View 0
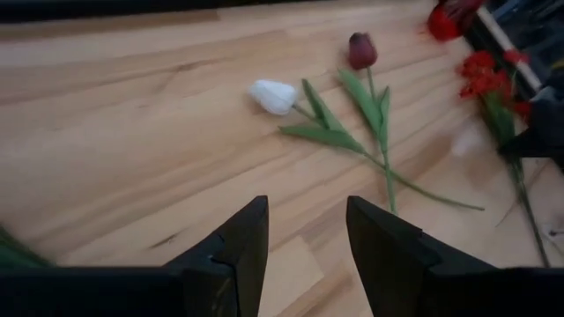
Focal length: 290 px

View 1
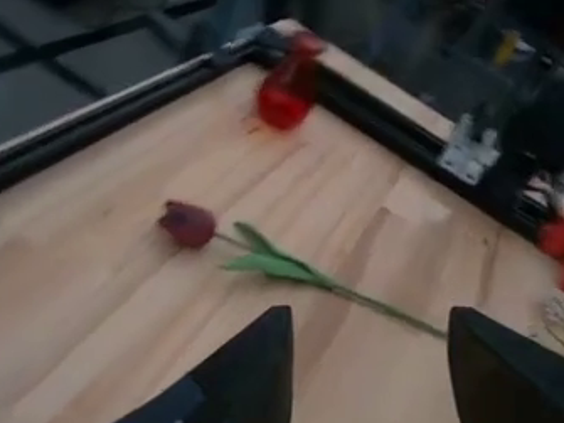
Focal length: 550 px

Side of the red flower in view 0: right.
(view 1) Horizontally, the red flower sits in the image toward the left.
